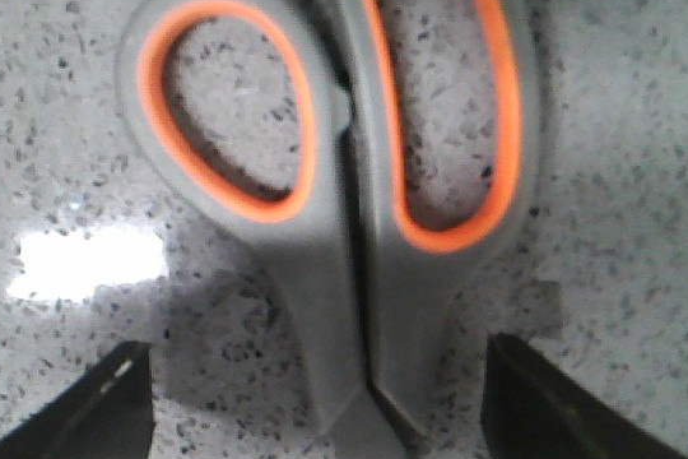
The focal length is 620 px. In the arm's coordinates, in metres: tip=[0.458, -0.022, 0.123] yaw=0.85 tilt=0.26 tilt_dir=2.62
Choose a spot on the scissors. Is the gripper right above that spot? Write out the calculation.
Scissors: pixel (372, 353)
Where the gripper would land: (324, 367)
Gap right in the picture ≈ 0.009 m
Gap up in the picture ≈ 0.003 m
Picture right, in the arm's axes = (cos(yaw), sin(yaw)) = (cos(0.85), sin(0.85)) = (0.660, 0.751)
Picture up, in the arm's axes = (-sin(yaw), cos(yaw)) = (-0.751, 0.660)
Move = gap right × picture right + gap up × picture up = 0.009 × (0.660, 0.751) + 0.003 × (-0.751, 0.660) = (0.004, 0.009) m
Goal = tip + move = (0.458, -0.022) + (0.004, 0.009) = (0.462, -0.013) m
Length of the move = √(0.004² + 0.009²) = 0.010 m
Lined up (within 0.02 m)? 0.010 < 0.02, so yes
